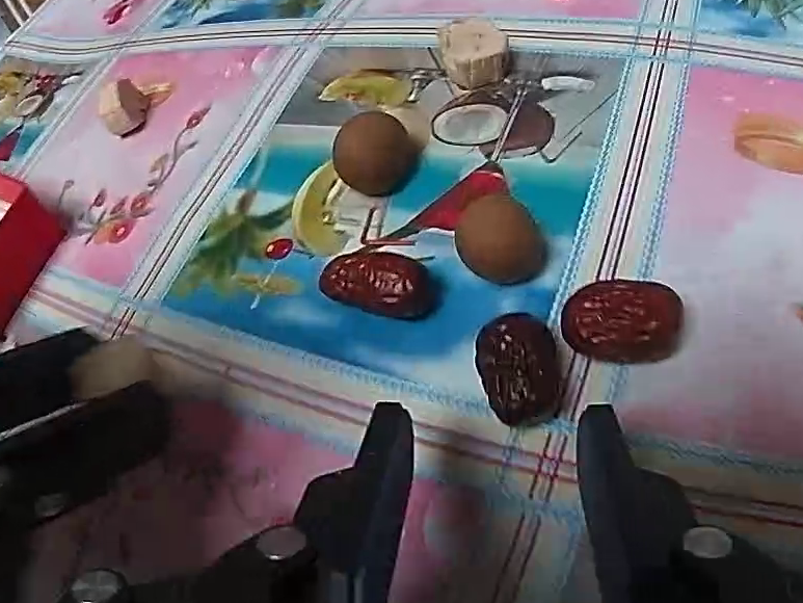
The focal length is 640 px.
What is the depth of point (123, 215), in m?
0.217
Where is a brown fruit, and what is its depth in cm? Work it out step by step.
Position in the image: (614, 319)
Edges: (560, 321), (681, 321)
Size in pixels = 681 - 560 = 121 px
Actual size ≈ 2.8 cm
Depth = focal length · actual size / size in pixels = 640 · 2.8 / 121 = 14.8 cm
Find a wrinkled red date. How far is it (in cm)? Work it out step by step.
Position in the image: (515, 351)
Edges: (503, 315), (535, 418)
Size in pixels = √((535 - 503)² + (418 - 315)²) = 108 px
Actual size ≈ 2.5 cm
Depth = focal length · actual size / size in pixels = 640 · 2.5 / 108 = 14.8 cm
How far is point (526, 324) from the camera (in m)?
0.145
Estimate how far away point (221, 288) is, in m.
0.185
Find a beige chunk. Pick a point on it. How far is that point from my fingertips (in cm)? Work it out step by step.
Where the fingertips would meet: pixel (500, 431), depth ≈ 12.9 cm
Beige chunk: pixel (470, 47), depth ≈ 20.7 cm
Forward = object depth - fingertip depth = 20.7 - 12.9 = 7.8 cm
Right of the fingertips ≈ -0.9 cm
Down from the fingertips ≈ -10.6 cm
Straight-line distance = √(forward² + right² + down²) = √(7.8² + (-0.9)² + (-10.6)²) = 13.2 cm
